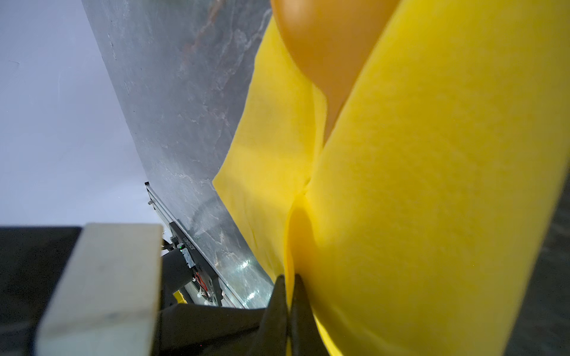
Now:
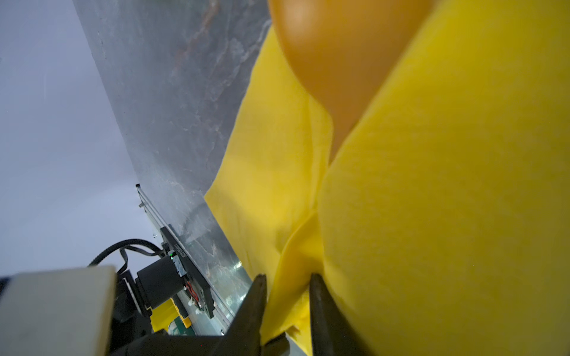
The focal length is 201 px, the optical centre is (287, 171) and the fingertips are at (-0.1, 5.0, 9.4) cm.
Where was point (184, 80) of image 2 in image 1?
[192, 73]
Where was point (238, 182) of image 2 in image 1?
[246, 165]
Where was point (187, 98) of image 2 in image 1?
[194, 90]
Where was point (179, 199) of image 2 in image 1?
[188, 191]
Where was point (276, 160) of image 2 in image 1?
[281, 140]
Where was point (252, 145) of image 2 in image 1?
[259, 128]
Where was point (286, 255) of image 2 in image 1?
[288, 227]
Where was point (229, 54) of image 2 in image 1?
[233, 44]
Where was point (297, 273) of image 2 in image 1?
[298, 243]
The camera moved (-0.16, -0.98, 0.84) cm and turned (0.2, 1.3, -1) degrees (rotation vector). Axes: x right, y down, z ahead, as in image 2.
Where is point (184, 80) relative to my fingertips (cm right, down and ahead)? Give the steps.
Match in image 1: (192, 73)
Lens distortion: small
Corrected for the turn = (192, 73) rotated by (-0.2, -1.3, 1) degrees = (188, 71)
Parallax in y = 71 - 80 = -9 px, too small to triangulate
Estimated depth ≈ 13.4 cm
Right of the camera ≈ -6.9 cm
Down from the camera ≈ -5.7 cm
Offset = (right, down, depth) - fingertips = (-6.9, -5.7, 13.4) - (-0.1, 5.0, 9.4) = (-6.8, -10.7, 4.0) cm
If I closed now, would that point be between the fingertips? no
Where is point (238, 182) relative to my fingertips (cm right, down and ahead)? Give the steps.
Match in image 1: (246, 165)
Lens distortion: small, but non-square pixels can throw off triangulation
Estimated depth ≈ 11.8 cm
Right of the camera = (x - centre x) · depth / focal length = (238 - 287) · 11.8 / 201 = -2.9 cm
Down from the camera = (y - centre y) · depth / focal length = (182 - 171) · 11.8 / 201 = 0.6 cm
Offset = (right, down, depth) - fingertips = (-2.9, 0.6, 11.8) - (-0.1, 5.0, 9.4) = (-2.8, -4.4, 2.4) cm
If I closed now, would that point be between the fingertips? no
